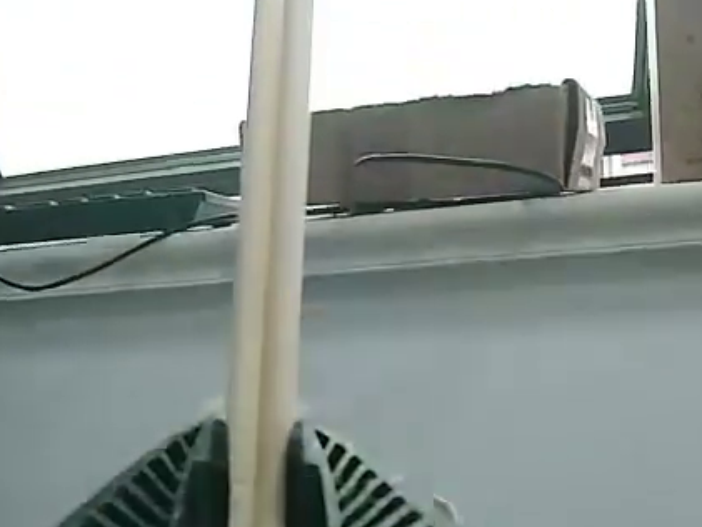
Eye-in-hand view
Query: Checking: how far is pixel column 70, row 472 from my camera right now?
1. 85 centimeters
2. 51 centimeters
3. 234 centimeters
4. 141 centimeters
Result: 2. 51 centimeters
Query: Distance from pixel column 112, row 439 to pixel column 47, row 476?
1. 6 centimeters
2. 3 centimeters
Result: 1. 6 centimeters
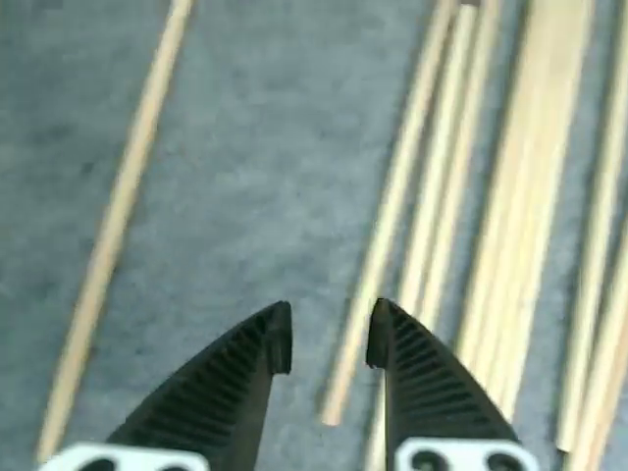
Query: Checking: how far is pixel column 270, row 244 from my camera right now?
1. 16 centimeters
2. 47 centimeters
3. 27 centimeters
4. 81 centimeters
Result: 1. 16 centimeters
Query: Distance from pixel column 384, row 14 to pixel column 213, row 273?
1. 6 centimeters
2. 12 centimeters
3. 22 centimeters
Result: 2. 12 centimeters
